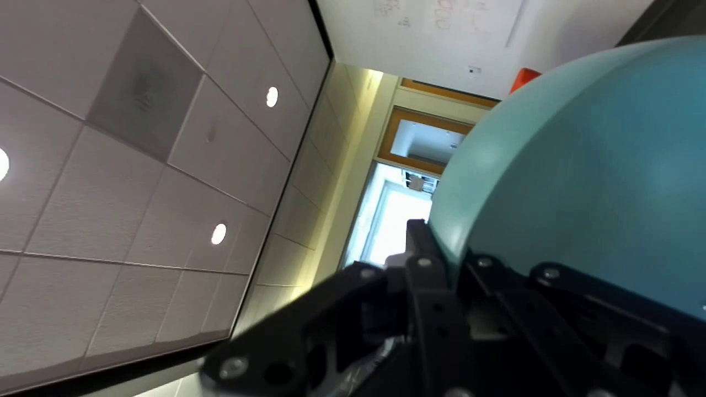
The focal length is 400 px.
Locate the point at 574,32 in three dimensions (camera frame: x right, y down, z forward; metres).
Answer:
(1.551, -1.197, 2.881)

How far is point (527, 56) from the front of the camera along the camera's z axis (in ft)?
10.594

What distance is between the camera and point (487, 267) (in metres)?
0.125

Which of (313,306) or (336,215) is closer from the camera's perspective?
(313,306)

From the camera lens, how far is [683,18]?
222.0 cm

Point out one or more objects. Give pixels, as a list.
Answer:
- bowl (595, 181)

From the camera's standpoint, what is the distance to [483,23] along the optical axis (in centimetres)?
307.1

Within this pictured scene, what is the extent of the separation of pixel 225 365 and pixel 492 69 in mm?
3787

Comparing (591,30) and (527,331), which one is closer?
(527,331)

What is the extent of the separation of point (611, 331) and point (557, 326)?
25 millimetres

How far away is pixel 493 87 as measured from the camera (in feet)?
12.141

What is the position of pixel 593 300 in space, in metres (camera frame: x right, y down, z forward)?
(0.063, 0.026, 0.107)

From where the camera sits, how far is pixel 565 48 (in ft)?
9.969

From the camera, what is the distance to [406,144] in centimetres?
573.0

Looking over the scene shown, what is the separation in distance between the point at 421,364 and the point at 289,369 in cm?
2.9

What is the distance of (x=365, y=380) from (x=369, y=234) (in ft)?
19.507

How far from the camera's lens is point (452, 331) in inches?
3.51

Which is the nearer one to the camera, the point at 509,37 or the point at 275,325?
the point at 275,325
